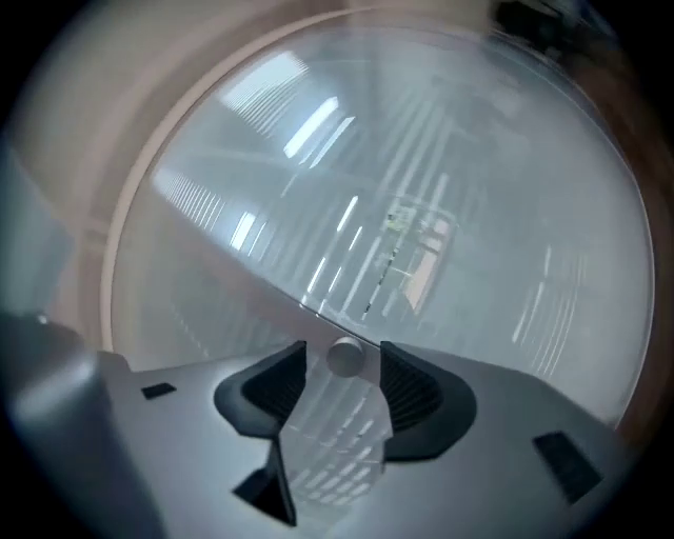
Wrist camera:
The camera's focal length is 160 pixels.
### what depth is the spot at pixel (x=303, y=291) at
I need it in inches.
6 inches.

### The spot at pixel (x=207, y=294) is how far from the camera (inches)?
8 inches.

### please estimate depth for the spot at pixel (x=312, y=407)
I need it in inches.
6 inches.

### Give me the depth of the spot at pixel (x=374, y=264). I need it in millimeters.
157 millimeters.

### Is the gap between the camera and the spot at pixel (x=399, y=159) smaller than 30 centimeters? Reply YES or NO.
YES.

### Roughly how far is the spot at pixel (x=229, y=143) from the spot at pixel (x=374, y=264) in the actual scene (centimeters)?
41 centimeters.

